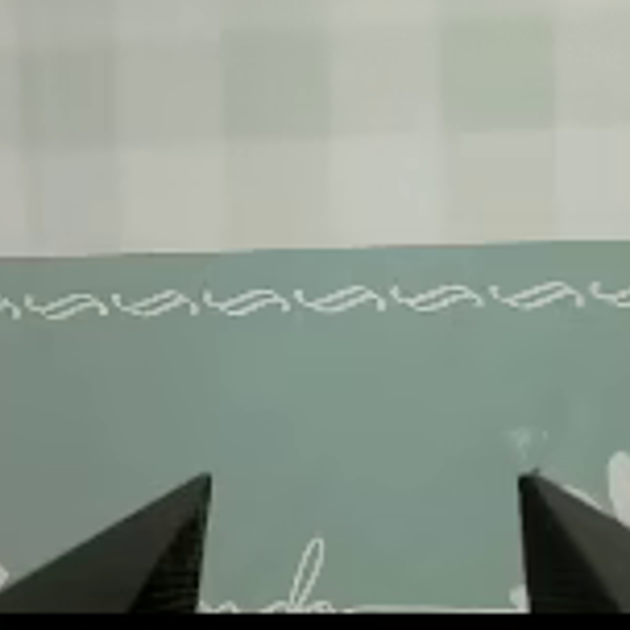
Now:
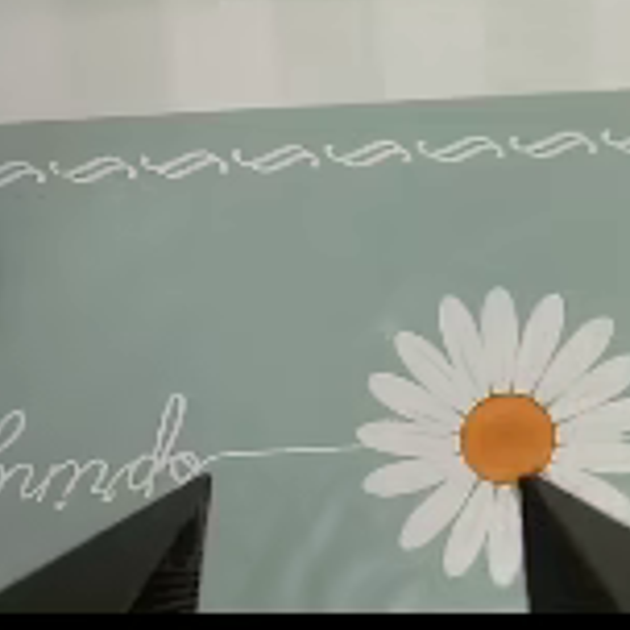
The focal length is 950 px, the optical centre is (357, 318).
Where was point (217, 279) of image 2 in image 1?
[367, 420]
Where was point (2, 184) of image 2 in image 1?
[154, 313]
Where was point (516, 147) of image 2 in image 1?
out of view
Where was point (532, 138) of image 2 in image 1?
out of view
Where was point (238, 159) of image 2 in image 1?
[395, 296]
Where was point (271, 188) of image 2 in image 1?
[429, 327]
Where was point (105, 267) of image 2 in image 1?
[252, 402]
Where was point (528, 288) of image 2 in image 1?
out of view
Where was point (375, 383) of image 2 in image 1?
hidden
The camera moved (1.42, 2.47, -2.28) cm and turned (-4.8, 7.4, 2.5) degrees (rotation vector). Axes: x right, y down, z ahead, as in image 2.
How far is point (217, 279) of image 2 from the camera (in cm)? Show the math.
Same point in image 1: (367, 420)
Lens distortion: small
Corrected for the turn = (367, 420) rotated by (4.8, -7.4, -2.5) degrees = (247, 343)
Shift in y = 343 - 279 = 64 px
Pixels from centre = 343 - 318 = 25 px
Depth = (focal length * move down - pixels from centre * move ahead) / shift = (950 * 2.47 - 25 * (-2.28)) / 64 = (2346.5 - (-57)) / 64 = 2403.5 / 64 = 37.6 cm
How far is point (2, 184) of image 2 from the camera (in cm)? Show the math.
Same point in image 1: (154, 313)
Lens distortion: small
Corrected for the turn = (154, 313) rotated by (4.8, -7.4, -2.5) degrees = (18, 243)
Shift in y = 243 - 184 = 59 px
Pixels from centre = 243 - 318 = -75 px
Depth = (focal length * move down - pixels from centre * move ahead) / shift = (950 * 2.47 - (-75) * (-2.28)) / 59 = (2346.5 - 171) / 59 = 2175.5 / 59 = 36.9 cm
